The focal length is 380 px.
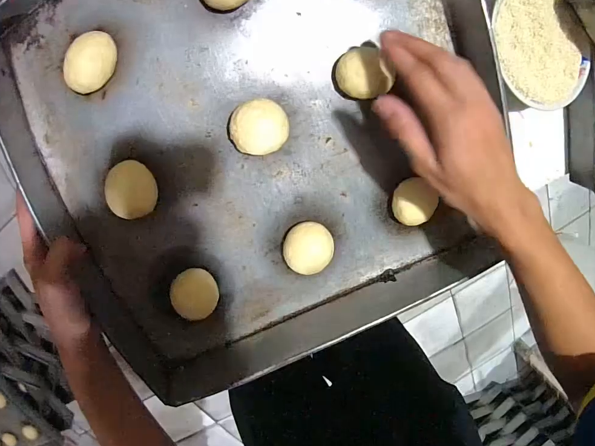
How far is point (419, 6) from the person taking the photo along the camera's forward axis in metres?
0.325

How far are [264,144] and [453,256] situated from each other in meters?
0.264

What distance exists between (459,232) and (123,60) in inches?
16.03

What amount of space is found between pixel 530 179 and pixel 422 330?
121.8 cm

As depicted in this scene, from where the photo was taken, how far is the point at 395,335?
1.826ft

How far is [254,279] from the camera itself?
392 mm

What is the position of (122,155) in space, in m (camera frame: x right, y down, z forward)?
(-0.163, -0.065, 0.318)

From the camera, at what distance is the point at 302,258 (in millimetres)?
368

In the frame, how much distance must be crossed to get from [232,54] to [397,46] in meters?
0.145

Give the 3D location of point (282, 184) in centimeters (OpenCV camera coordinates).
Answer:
(-1.5, -3.7, 36.5)

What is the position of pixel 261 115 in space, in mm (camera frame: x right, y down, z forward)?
(-32, -91, 312)

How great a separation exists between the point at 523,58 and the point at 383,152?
7.19 inches

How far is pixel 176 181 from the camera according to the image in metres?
0.342

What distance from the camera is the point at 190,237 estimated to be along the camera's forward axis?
365 millimetres

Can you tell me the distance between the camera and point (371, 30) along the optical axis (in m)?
0.328

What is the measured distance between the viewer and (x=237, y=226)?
372 mm

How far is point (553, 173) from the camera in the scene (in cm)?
42.9
